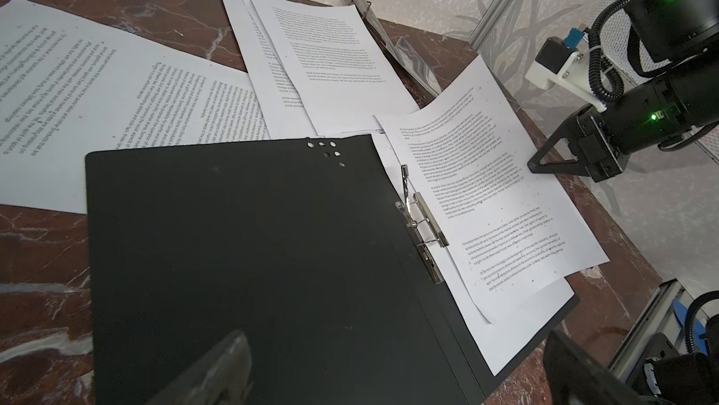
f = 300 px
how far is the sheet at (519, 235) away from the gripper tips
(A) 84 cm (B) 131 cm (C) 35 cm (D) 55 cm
(C)

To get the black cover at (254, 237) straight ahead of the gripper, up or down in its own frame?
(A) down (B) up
(A)

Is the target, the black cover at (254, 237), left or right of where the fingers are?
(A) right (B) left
(B)

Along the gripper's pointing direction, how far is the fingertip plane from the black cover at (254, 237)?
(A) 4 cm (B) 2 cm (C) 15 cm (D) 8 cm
(C)

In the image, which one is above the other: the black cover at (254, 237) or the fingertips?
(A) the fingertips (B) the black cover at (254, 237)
(B)

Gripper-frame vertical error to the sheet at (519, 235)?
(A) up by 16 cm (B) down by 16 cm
(B)

